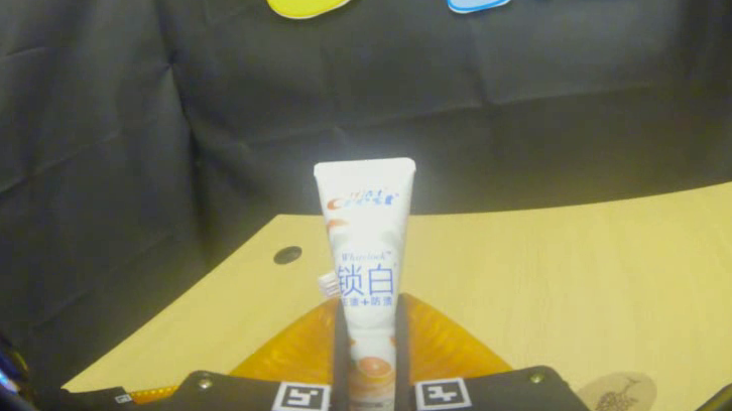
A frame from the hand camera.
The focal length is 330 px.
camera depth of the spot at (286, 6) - 52.2 centimeters.
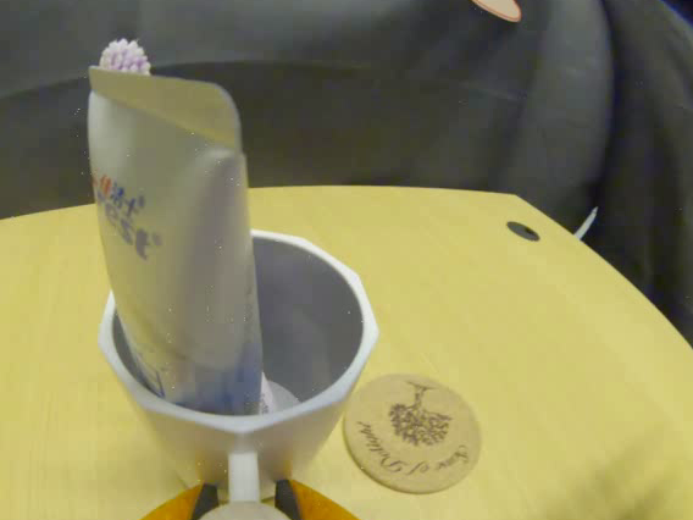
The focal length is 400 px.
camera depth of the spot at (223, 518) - 7.0 centimeters.
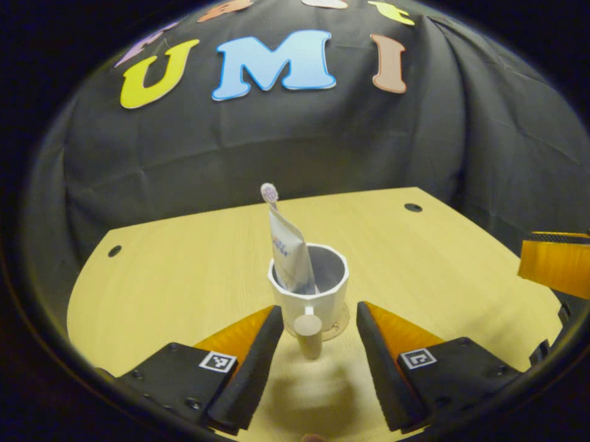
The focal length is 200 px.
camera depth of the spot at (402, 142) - 52.2 centimeters.
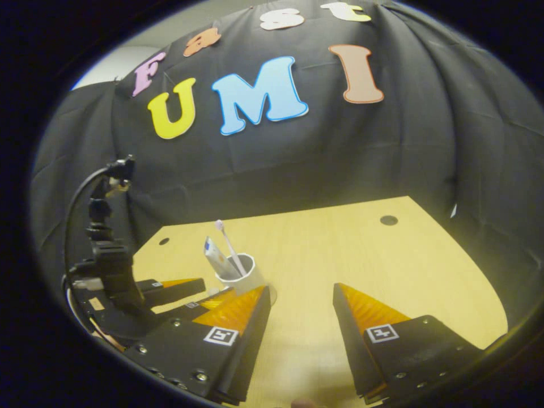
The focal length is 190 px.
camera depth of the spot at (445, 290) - 16.9 centimeters.
